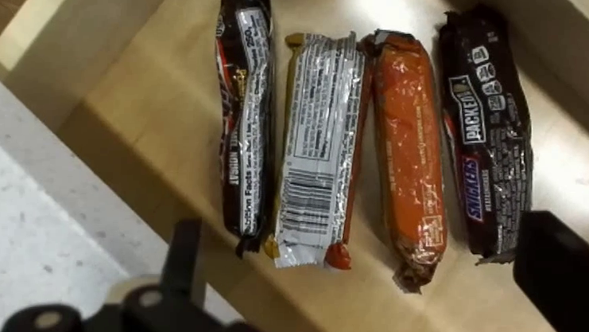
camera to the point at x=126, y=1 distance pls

Estimated at 27.9 cm.

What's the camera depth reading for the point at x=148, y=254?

Somewhere near 19.2 cm.

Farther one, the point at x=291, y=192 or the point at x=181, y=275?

The point at x=291, y=192 sits farther back.

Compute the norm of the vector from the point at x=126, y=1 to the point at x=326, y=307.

Best guess: 19.4 cm.

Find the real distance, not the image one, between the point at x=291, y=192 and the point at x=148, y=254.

Somewhere around 10.1 cm.

